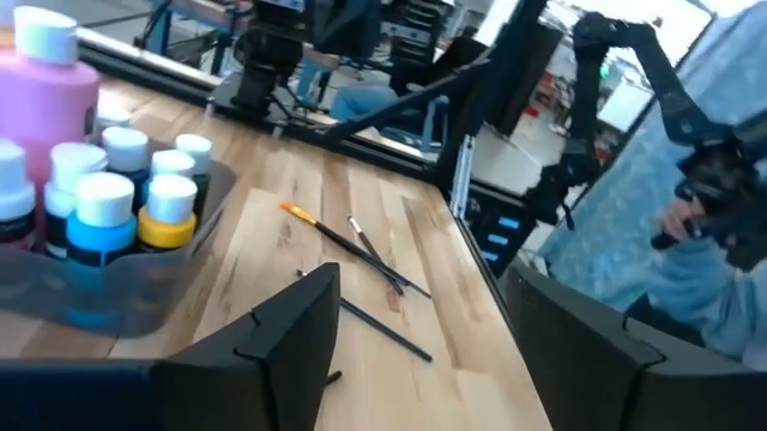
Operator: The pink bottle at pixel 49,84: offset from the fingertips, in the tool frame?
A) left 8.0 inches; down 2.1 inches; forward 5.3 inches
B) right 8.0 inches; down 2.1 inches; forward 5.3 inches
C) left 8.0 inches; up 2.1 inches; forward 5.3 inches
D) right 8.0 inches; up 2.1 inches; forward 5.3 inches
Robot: C
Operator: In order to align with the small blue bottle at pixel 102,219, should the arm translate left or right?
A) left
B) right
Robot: A
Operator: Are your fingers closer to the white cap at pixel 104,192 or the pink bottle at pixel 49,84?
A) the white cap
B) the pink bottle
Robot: A
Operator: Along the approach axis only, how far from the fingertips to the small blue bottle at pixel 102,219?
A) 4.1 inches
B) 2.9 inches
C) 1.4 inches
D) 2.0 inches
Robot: A
